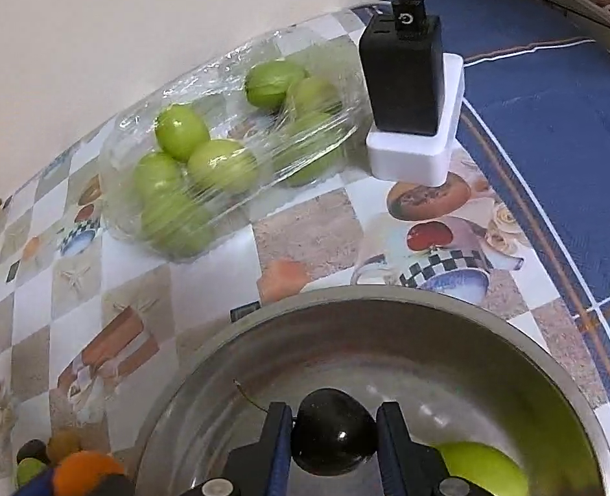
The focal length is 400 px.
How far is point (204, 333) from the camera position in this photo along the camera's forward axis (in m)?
0.237

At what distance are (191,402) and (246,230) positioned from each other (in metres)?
0.122

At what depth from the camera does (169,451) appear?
18.2cm

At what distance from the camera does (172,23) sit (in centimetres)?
37.5

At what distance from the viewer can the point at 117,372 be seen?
244 mm

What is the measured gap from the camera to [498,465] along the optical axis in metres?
0.126

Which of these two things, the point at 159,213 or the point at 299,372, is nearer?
the point at 299,372

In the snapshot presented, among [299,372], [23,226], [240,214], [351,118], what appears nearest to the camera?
[299,372]

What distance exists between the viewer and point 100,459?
141 millimetres

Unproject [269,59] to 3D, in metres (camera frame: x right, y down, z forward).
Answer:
(-0.031, -0.162, 0.314)

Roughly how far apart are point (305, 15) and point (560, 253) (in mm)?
371

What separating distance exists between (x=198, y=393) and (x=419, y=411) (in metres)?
0.113

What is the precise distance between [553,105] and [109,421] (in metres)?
0.395

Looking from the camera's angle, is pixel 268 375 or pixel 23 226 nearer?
pixel 268 375

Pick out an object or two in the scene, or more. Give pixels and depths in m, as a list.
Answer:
- loose thin stem [247, 396]: 0.200 m
- steel bowl [559, 386]: 0.133 m
- white box [411, 148]: 0.226 m
- green fruit [487, 473]: 0.124 m
- black charger [407, 74]: 0.191 m
- dark round fruit [336, 441]: 0.106 m

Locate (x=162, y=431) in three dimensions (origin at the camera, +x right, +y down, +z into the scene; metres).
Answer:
(-0.076, 0.092, 0.182)

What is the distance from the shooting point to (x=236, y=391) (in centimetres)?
19.9

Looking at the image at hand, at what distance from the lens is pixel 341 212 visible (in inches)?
9.94
